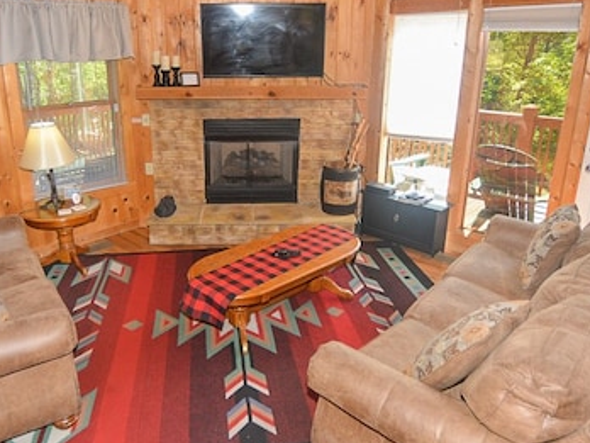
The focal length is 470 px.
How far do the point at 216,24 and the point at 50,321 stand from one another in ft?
10.8

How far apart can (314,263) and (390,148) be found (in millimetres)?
2324

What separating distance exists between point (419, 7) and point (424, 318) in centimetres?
303

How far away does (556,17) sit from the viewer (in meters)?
3.67

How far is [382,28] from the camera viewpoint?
15.0 ft

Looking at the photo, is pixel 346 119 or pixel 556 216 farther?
pixel 346 119

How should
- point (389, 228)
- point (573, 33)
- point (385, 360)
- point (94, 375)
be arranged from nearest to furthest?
point (385, 360) < point (94, 375) < point (573, 33) < point (389, 228)

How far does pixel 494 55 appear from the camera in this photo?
162 inches

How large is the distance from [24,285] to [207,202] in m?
2.33

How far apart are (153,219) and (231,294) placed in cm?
206

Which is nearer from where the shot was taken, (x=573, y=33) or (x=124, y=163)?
(x=573, y=33)

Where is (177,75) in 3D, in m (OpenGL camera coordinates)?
(-1.17, 1.45, -4.46)

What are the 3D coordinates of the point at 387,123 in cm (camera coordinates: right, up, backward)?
(93, 103, -485)

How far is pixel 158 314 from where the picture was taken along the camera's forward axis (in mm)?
3452

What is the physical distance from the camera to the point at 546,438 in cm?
162

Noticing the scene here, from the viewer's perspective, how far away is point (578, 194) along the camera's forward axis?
391 centimetres

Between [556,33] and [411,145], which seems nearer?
[556,33]

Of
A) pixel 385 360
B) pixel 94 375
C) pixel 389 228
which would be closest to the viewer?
pixel 385 360

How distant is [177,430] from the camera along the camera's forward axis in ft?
8.17

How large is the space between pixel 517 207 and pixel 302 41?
2.52 m

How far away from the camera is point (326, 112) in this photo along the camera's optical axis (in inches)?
187

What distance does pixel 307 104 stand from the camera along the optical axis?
185 inches

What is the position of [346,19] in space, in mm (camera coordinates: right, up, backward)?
(502, 2012, -4558)
